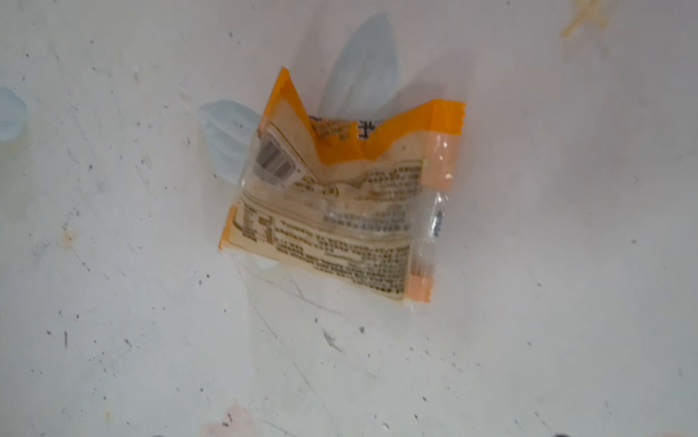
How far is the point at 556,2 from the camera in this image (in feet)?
0.481

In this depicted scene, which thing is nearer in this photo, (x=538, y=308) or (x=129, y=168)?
(x=538, y=308)

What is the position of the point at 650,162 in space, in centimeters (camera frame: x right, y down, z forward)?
(11.1, -1.9, 13.8)

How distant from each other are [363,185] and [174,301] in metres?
0.128

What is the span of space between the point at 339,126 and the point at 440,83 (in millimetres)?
46

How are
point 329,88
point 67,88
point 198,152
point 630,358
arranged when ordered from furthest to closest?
point 67,88 → point 198,152 → point 329,88 → point 630,358

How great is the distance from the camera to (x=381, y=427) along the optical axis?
172 mm

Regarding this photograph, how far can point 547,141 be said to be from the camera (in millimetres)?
148

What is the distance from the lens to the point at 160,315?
0.685 ft

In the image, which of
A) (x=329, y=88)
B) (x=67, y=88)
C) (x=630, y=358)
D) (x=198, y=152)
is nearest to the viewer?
(x=630, y=358)

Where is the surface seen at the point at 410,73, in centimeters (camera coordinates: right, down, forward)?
(2.7, -5.7, 16.4)

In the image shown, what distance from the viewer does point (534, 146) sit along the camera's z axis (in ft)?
0.491

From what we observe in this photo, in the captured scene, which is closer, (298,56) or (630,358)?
(630,358)

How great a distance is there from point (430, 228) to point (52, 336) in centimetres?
23.8

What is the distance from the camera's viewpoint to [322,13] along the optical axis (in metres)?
0.176

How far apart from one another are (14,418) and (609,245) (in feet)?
1.165

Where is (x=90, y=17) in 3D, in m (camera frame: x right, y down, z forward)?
(-0.141, -0.102, 0.218)

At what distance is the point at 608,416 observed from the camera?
14.2 centimetres

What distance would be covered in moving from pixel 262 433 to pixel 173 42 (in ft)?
0.634

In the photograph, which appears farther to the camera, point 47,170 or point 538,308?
point 47,170

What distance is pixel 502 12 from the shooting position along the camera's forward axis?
0.501 ft

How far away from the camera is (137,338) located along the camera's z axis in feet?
0.703

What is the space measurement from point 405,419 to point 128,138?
0.198 m
